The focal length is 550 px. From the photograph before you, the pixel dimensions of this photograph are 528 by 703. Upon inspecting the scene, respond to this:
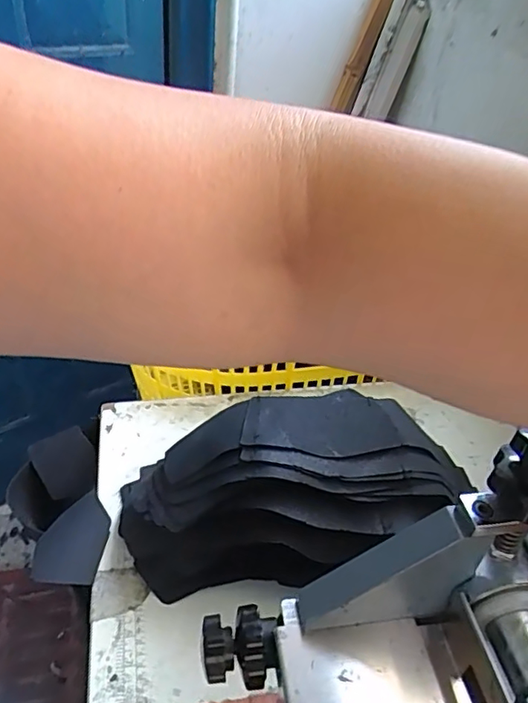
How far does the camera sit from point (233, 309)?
0.561 feet

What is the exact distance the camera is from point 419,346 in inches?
6.44

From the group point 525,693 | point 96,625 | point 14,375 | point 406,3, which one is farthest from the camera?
point 14,375

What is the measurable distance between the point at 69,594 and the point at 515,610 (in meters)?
1.19

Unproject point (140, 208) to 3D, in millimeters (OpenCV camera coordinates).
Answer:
(-32, -37, 142)

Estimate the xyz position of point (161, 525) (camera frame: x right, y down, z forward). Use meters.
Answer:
(-0.094, 0.158, 0.502)

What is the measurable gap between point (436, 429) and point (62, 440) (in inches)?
19.23

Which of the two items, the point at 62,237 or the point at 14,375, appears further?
the point at 14,375

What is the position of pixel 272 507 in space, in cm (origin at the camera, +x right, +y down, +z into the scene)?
(0.7, 13.2, 46.8)

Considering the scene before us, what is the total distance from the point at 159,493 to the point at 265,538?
0.12 meters

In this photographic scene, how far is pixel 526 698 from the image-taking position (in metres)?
0.27

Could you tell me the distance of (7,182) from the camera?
0.13 meters

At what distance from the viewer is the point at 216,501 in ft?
1.58

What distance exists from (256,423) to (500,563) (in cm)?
24.6

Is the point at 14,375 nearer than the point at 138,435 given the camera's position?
No

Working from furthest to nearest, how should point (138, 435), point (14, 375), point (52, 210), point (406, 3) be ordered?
point (14, 375), point (406, 3), point (138, 435), point (52, 210)

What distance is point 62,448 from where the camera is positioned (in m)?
0.69

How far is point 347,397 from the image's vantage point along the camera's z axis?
1.823ft

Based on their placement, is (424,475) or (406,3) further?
(406,3)

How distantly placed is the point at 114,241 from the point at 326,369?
622 millimetres

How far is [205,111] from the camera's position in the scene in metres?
0.16

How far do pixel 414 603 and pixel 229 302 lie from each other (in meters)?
0.25

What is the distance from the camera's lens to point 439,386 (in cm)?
17.7
